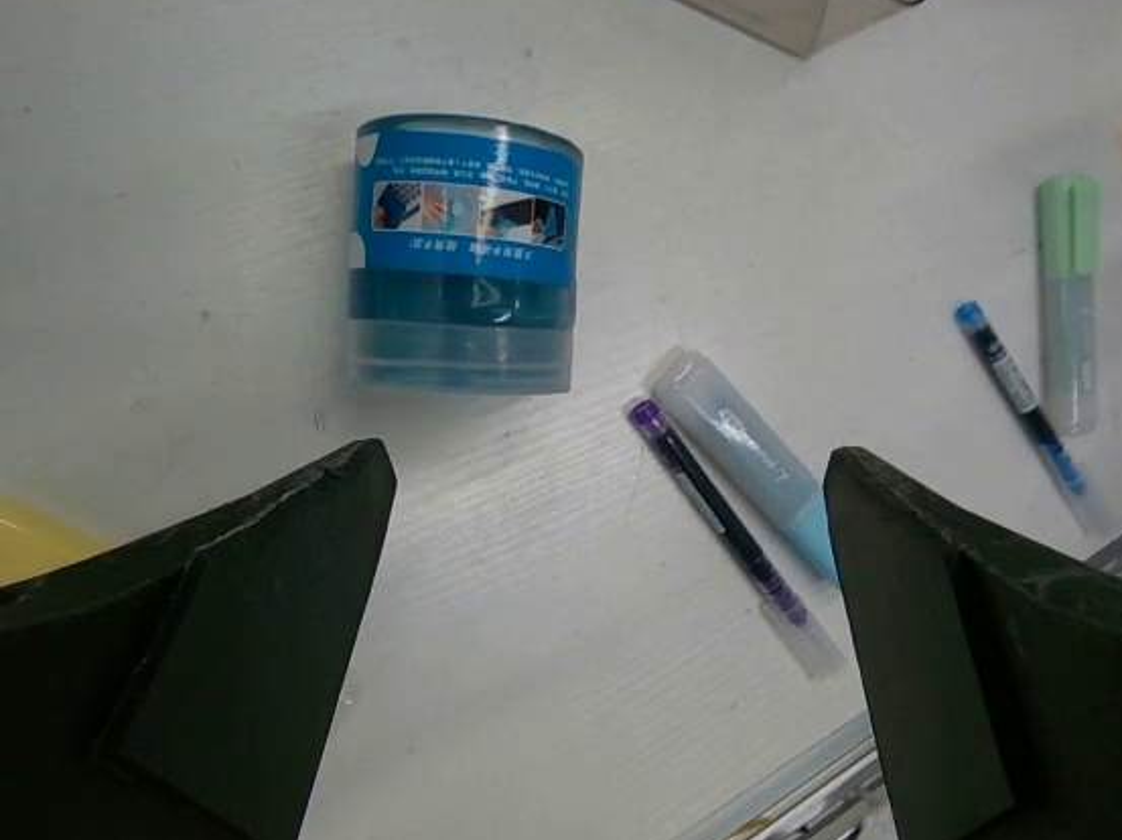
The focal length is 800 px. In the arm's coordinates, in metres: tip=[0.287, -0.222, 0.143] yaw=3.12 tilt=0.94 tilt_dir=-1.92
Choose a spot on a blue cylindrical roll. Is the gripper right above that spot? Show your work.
Blue cylindrical roll: at (467, 254)
Where the gripper would land: (467, 418)
Error right in the image ≈ -0.013 m
Error up in the image ≈ 0.046 m
Image right, in the arm's axes = (cos(yaw), sin(yaw)) = (cos(3.12), sin(3.12)) = (-1.000, 0.022)
Image up, in the arm's axes = (-sin(yaw), cos(yaw)) = (-0.022, -1.000)
Move = error right * image right + error up * image up = -0.013 * (-1.000, 0.022) + 0.046 * (-0.022, -1.000) = (0.012, -0.046) m
Goal = tip + move = (0.287, -0.222) + (0.012, -0.046) = (0.299, -0.268) m
Distance to move = sqrt(0.012^2 + (-0.046)^2) = 0.048 m
Lined up (within 0.02 m)? 0.048 >= 0.02, so no
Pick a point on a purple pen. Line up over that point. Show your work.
Purple pen: at (711, 508)
Where the gripper would land: (467, 418)
Error right in the image ≈ 0.089 m
Error up in the image ≈ -0.035 m
Image right, in the arm's axes = (cos(yaw), sin(yaw)) = (cos(3.12), sin(3.12)) = (-1.000, 0.022)
Image up, in the arm's axes = (-sin(yaw), cos(yaw)) = (-0.022, -1.000)
Move = error right * image right + error up * image up = 0.089 * (-1.000, 0.022) + (-0.035) * (-0.022, -1.000) = (-0.088, 0.037) m
Goal = tip + move = (0.287, -0.222) + (-0.088, 0.037) = (0.199, -0.185) m
Distance to move = sqrt((-0.088)^2 + 0.037^2) = 0.095 m
Lined up already (within 0.02 m)? 0.095 >= 0.02, so no
